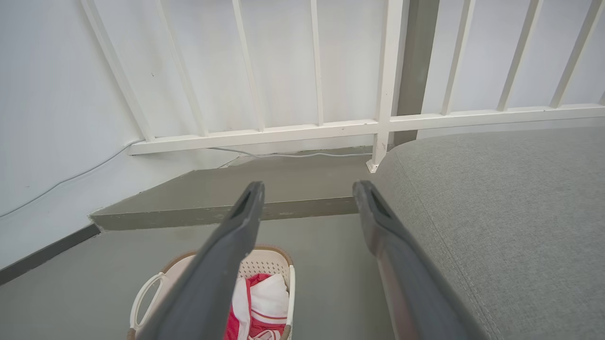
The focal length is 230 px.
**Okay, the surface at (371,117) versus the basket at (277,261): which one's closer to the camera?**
The basket at (277,261) sits closer.

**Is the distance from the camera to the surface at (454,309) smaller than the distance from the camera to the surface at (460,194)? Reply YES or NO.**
YES

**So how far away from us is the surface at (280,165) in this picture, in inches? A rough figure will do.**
Maybe 36in.

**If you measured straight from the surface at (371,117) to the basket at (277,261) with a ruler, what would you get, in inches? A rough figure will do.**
About 29in, straight-line.

